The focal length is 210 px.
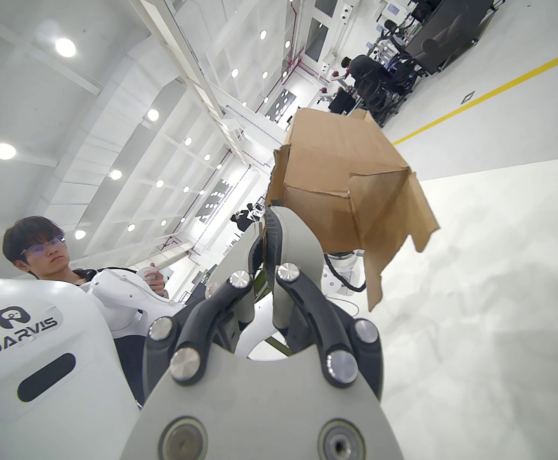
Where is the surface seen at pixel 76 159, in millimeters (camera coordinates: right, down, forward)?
(-2615, -774, 2689)

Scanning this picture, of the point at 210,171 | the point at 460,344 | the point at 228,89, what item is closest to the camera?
the point at 460,344

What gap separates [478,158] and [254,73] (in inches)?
225.50

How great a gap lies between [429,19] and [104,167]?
4.882m

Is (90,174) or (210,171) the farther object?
(210,171)

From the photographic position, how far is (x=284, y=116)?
6.025 meters

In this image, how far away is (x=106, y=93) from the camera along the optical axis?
2.648 meters

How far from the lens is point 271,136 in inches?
188.71

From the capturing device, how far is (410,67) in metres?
3.138

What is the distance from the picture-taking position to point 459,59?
229.6cm

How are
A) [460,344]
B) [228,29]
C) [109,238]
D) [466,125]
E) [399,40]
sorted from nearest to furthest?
[460,344], [466,125], [399,40], [228,29], [109,238]

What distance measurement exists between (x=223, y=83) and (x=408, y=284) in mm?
5505

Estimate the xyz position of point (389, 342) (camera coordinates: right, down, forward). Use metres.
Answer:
(0.226, 0.240, 0.385)

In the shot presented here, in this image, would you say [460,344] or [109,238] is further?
[109,238]

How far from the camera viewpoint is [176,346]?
0.197ft

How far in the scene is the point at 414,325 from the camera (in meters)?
0.360

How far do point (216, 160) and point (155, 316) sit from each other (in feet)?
20.760

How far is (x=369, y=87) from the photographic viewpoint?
10.413ft

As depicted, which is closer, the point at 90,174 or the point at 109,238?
the point at 90,174

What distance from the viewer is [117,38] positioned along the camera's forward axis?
245.0 centimetres

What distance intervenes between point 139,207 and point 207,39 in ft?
11.674

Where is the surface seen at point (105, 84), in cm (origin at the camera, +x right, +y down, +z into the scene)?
(-220.2, -176.6, 264.0)

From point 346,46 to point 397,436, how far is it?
22.296 feet
